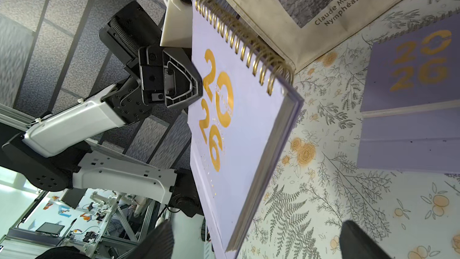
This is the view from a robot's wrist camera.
[INFO] the back lavender calendar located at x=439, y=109 left/right from fingers: right: 227 mm
[INFO] the back lavender calendar forward offset from fingertips along the gripper's pointing direction: 168 mm
